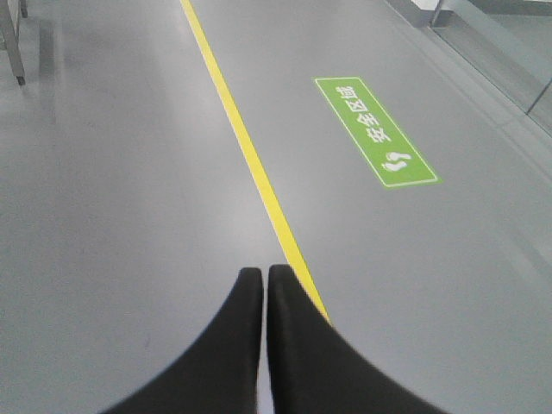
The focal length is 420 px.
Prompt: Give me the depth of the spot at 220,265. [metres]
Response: 1.28 metres

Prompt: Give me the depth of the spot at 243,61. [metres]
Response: 2.11 metres

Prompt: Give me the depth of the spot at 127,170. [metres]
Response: 1.48 metres

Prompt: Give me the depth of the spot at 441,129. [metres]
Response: 2.00 metres

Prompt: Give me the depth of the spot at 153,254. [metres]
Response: 1.27 metres

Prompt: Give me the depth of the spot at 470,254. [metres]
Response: 1.49 metres

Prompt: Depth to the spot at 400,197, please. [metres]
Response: 1.63 metres

